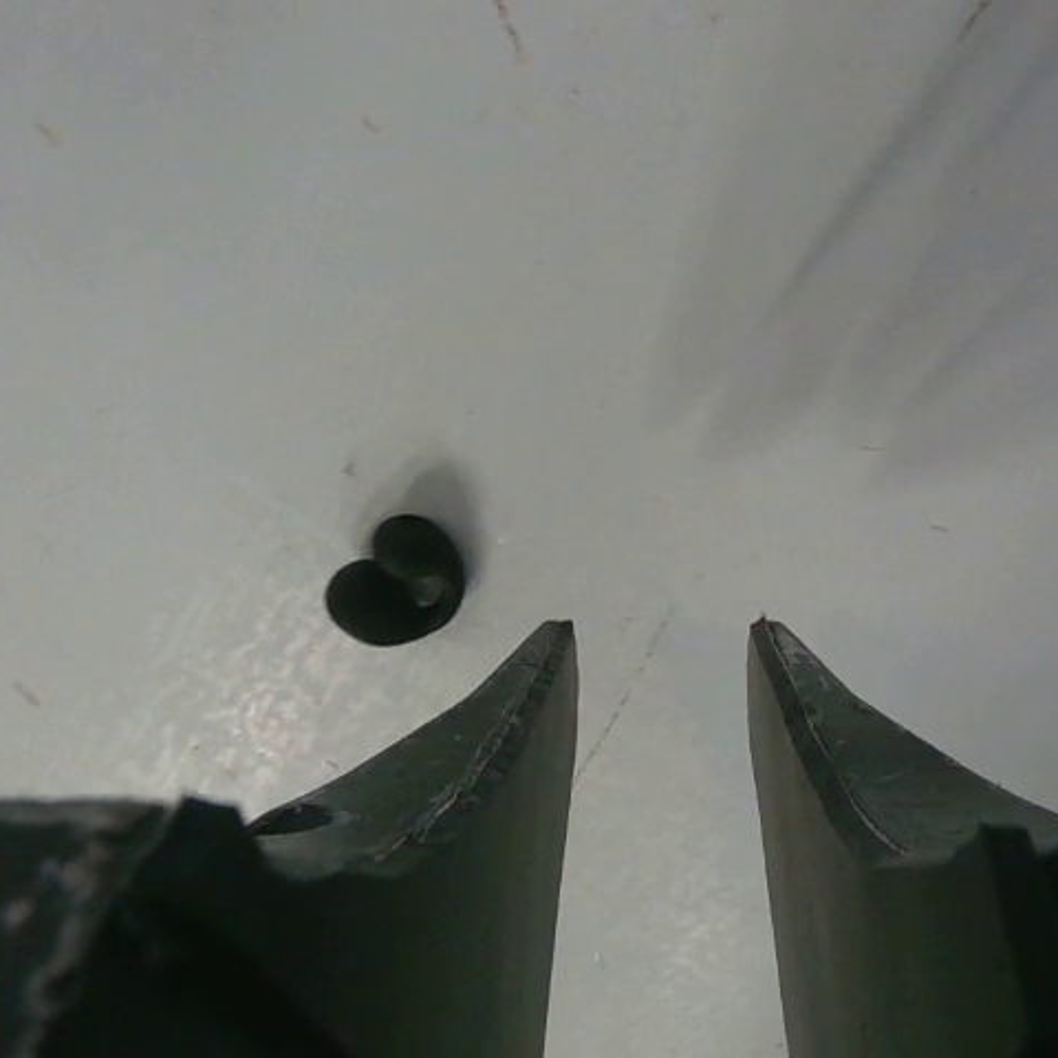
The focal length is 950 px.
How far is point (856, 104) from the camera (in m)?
0.136
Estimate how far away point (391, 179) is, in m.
0.150
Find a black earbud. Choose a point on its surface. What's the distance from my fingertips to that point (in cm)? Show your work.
Where the fingertips would meet: at (661, 642), depth: about 14.9 cm
Black earbud: at (393, 594), depth: about 17.7 cm
Forward = object depth - fingertip depth = 17.7 - 14.9 = 2.8 cm
Right of the fingertips: about -5.0 cm
Down from the fingertips: about -0.6 cm
Straight-line distance = sqrt(forward^2 + right^2 + down^2) = sqrt(2.8^2 + (-5.0)^2 + (-0.6)^2) = 5.8 cm
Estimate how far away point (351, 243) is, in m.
0.155
